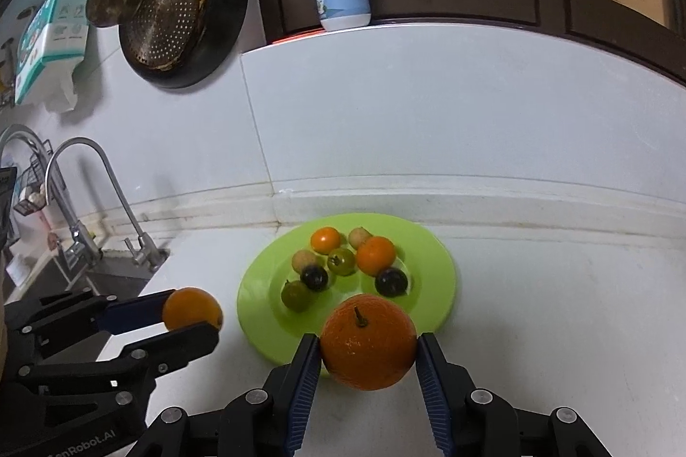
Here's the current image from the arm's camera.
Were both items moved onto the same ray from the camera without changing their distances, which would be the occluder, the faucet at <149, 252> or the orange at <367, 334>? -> the orange
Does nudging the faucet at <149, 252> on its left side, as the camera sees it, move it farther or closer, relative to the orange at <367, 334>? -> closer
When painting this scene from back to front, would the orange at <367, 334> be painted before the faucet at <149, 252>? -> no
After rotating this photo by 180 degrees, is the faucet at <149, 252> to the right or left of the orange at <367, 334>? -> right
